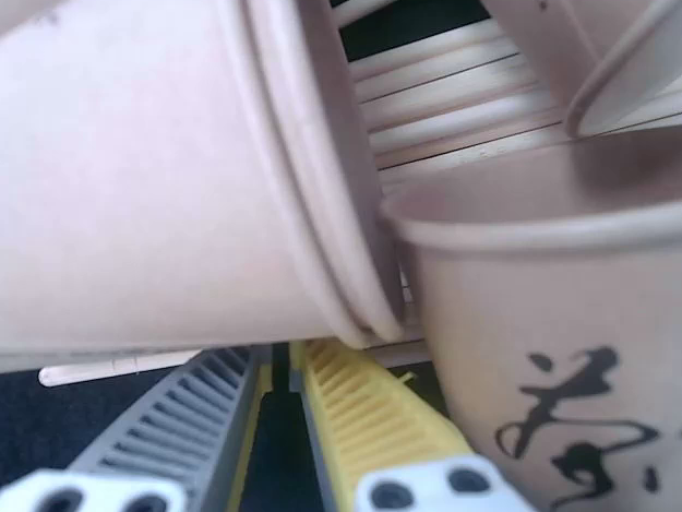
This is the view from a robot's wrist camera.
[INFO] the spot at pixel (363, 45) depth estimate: 14.2 cm
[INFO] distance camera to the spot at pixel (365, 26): 14.3 cm
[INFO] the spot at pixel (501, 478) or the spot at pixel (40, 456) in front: The spot at pixel (501, 478)
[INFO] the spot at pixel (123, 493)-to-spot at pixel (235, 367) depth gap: 5.1 cm
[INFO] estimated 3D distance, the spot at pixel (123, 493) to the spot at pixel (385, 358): 10.3 cm
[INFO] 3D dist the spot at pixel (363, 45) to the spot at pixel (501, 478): 11.5 cm
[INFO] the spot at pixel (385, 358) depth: 17.8 cm
